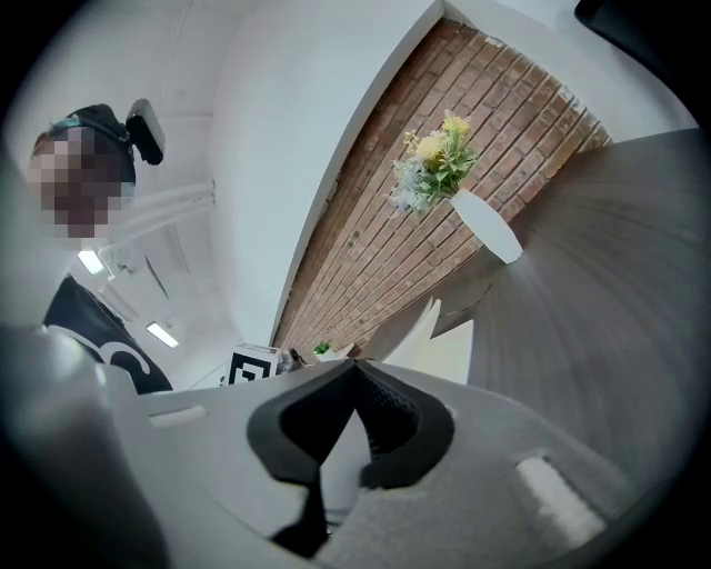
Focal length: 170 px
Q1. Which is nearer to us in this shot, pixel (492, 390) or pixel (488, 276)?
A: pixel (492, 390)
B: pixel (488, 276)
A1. A

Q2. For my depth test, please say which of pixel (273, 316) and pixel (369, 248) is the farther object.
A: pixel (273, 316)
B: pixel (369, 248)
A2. A

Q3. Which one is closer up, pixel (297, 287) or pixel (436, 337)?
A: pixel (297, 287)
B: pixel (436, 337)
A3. B

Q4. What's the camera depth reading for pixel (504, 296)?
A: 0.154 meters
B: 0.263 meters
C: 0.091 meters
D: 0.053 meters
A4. B

